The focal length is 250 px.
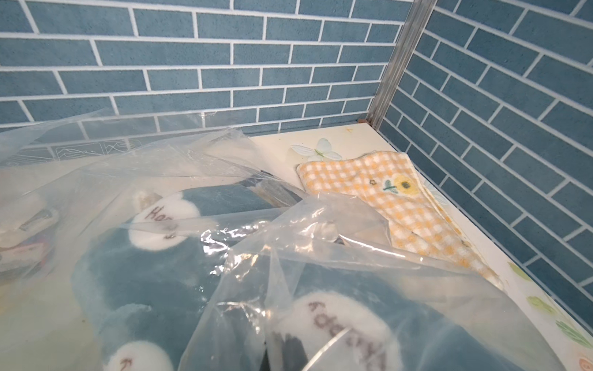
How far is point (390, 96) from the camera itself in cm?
67.7

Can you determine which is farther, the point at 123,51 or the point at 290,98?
the point at 290,98

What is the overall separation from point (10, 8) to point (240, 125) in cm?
35.2

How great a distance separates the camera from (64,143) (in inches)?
16.04

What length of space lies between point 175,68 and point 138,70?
0.058 metres

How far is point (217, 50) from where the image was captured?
0.444 meters

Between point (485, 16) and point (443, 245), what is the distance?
1.302 ft

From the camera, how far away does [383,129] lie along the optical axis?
0.718 m

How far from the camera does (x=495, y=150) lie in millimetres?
498

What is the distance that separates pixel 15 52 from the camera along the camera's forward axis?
0.316 meters

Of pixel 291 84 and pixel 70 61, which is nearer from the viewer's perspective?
pixel 70 61

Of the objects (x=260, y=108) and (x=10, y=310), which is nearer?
(x=10, y=310)

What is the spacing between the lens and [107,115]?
41.8 cm

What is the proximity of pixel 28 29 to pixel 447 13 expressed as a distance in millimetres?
701

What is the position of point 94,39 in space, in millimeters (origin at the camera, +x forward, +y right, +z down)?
(352, -292, -197)

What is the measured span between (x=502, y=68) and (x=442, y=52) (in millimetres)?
122

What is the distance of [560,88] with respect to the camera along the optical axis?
1.360ft

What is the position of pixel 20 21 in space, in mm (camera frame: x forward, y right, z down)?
(303, -347, -193)

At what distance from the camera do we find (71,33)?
0.335 m

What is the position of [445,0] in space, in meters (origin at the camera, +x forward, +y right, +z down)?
(0.536, 0.299, -0.346)

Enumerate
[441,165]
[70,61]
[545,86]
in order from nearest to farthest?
1. [70,61]
2. [545,86]
3. [441,165]

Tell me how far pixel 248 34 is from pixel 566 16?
487 millimetres

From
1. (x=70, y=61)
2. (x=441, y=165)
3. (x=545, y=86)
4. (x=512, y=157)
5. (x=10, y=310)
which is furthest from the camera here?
(x=441, y=165)
